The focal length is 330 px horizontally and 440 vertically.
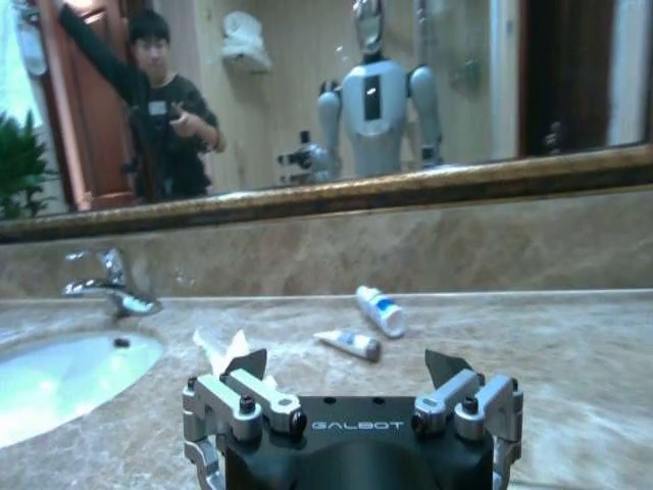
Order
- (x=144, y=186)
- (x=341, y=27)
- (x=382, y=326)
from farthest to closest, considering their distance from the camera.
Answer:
(x=341, y=27) > (x=144, y=186) > (x=382, y=326)

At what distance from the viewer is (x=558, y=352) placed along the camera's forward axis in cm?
42.8

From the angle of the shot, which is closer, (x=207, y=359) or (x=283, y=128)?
(x=207, y=359)

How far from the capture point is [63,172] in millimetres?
1627

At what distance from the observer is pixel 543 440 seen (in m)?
0.311

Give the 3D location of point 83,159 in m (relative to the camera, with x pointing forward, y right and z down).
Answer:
(2.401, -1.791, -0.512)

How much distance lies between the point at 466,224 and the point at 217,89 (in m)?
2.343

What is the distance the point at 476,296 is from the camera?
0.600 meters

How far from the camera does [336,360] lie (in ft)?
1.566

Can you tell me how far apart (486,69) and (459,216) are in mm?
2647

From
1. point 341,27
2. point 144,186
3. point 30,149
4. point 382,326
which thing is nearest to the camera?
point 382,326

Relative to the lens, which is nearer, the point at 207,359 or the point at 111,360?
the point at 207,359

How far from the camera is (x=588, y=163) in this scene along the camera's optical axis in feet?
1.745

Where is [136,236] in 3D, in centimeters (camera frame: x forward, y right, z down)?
(81.2, -47.4, -3.2)

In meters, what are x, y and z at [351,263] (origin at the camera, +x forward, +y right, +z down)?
(0.673, 0.044, 0.016)

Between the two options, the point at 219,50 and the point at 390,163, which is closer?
the point at 390,163

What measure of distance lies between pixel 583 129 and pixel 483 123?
1800mm

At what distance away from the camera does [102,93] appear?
89.50 inches

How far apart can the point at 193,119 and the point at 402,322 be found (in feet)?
4.873

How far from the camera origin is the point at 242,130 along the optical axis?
2.828 metres

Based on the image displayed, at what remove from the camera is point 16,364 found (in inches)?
25.80

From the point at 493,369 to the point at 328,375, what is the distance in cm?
20.9

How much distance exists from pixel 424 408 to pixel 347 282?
21.88 inches
